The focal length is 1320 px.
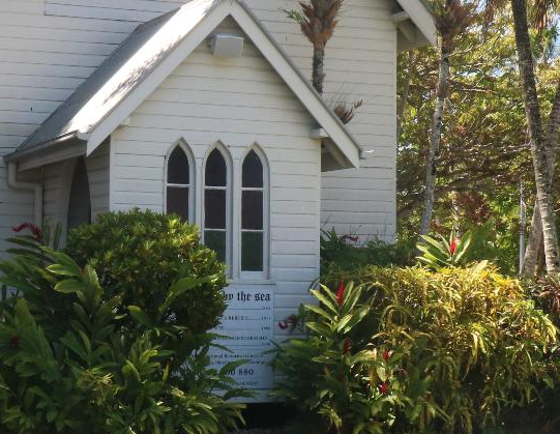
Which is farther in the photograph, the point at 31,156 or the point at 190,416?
the point at 31,156

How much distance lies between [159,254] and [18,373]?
1.81m

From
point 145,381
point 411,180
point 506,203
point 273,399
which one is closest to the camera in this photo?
point 145,381

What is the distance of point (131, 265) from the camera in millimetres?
13003

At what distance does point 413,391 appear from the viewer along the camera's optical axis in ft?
44.3

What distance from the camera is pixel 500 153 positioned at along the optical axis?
93.8ft

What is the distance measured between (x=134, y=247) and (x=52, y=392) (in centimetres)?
164

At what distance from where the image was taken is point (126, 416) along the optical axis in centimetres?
1260

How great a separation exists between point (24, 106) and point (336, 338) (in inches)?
207

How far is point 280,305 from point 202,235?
123 cm

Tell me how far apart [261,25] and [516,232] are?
2699cm

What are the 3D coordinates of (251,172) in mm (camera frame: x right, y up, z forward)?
(-338, 515, 15264)

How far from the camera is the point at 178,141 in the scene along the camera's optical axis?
14695 millimetres

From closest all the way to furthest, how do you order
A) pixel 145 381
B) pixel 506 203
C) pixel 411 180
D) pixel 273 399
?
pixel 145 381 → pixel 273 399 → pixel 411 180 → pixel 506 203

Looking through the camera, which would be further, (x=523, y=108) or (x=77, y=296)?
(x=523, y=108)

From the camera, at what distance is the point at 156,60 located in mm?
14218

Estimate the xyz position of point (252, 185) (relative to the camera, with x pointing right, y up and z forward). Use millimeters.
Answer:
(-327, 360, 15279)

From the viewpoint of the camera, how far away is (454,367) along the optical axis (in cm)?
1352

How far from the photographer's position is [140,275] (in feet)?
42.7

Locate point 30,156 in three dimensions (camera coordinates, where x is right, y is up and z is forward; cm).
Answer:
(-300, 72, 1569)

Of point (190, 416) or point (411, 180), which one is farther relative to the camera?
point (411, 180)

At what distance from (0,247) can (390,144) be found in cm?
580

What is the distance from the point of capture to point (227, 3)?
47.1 feet
